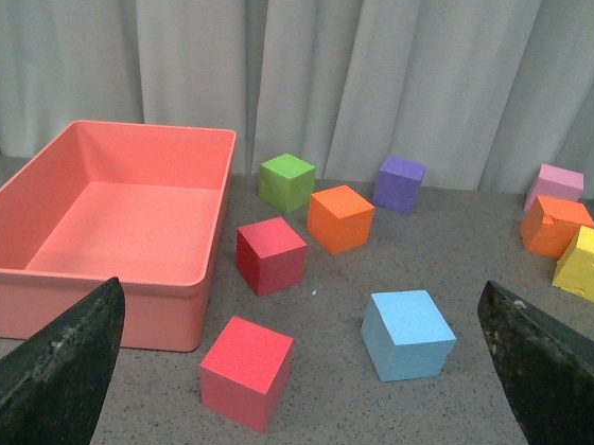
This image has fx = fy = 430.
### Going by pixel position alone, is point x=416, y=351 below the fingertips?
Yes.

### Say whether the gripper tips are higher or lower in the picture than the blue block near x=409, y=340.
In the picture, the gripper tips appear higher than the blue block near x=409, y=340.

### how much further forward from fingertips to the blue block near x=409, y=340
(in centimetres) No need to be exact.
About 19 centimetres.

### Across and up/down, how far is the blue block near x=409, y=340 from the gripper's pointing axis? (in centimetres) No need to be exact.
The in-plane displacement from the gripper axis to the blue block near x=409, y=340 amounts to 12 centimetres right and 22 centimetres down.

